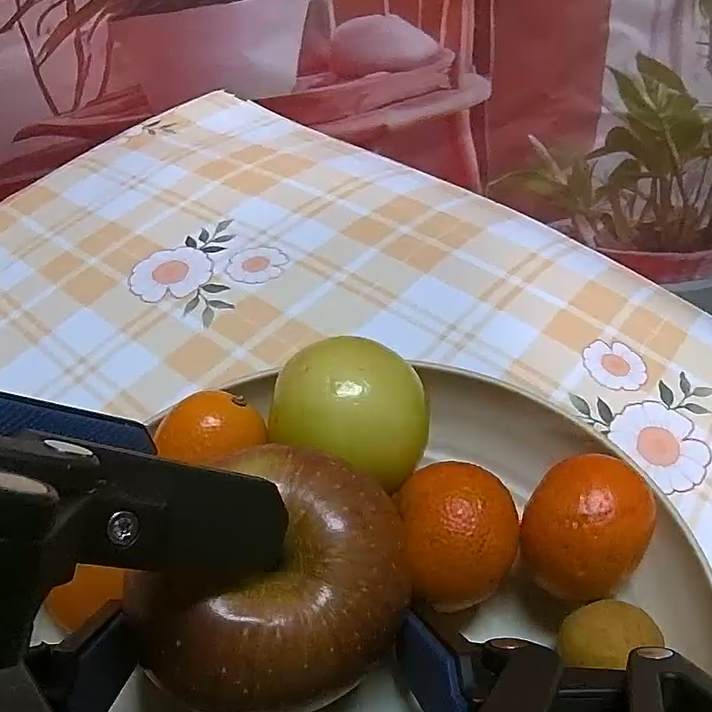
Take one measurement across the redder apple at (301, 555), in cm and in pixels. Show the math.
Actual size ≈ 5.6 cm
Opposite edges: (187, 703), (365, 473)
Size in pixels = √((365 - 187)² + (703 - 473)²) = 291 px
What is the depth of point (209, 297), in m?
0.278
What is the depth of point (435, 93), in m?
0.473
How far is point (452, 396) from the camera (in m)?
0.194
